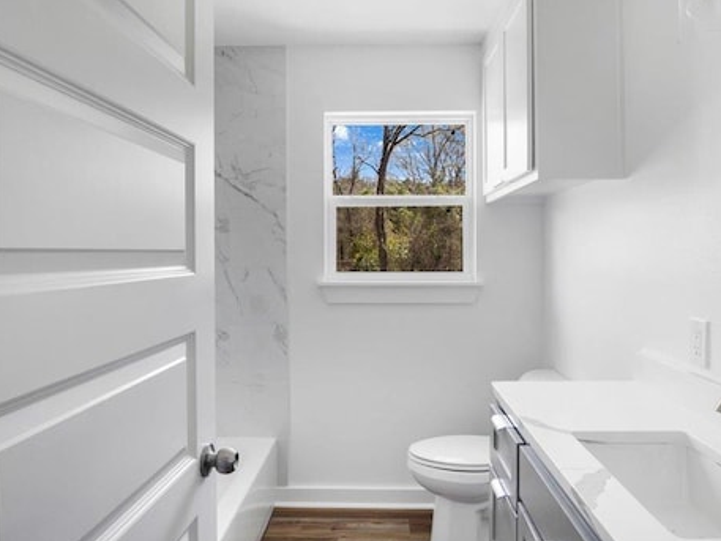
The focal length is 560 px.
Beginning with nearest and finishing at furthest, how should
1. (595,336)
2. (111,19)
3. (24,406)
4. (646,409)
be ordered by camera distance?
(24,406) → (111,19) → (646,409) → (595,336)

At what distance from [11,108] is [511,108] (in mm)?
1883

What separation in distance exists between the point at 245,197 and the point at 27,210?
7.55 feet

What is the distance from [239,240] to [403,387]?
3.68ft

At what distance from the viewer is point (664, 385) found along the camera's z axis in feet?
5.30

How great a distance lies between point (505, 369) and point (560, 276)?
23.0 inches

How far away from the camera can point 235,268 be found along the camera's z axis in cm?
287

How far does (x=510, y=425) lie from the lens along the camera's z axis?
156 centimetres

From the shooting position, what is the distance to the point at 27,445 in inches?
23.0

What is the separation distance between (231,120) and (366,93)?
703 mm

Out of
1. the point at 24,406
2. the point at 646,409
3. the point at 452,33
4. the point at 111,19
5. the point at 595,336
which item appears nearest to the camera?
the point at 24,406

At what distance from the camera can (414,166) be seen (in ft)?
9.66

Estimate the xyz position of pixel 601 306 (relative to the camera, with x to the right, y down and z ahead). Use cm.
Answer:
(90, 13, 208)

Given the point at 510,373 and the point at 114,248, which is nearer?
the point at 114,248

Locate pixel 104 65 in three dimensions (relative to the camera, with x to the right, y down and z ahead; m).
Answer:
(-0.33, -0.26, 0.71)

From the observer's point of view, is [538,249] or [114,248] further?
[538,249]

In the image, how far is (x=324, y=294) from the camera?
112 inches

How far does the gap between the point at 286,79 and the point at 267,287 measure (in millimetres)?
1061

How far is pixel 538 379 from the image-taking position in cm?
249

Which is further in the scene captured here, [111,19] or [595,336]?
[595,336]

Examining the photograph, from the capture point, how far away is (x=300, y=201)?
284 centimetres

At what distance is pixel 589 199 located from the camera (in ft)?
7.12

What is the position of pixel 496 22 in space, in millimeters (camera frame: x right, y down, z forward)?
(604, -1101, 2439)
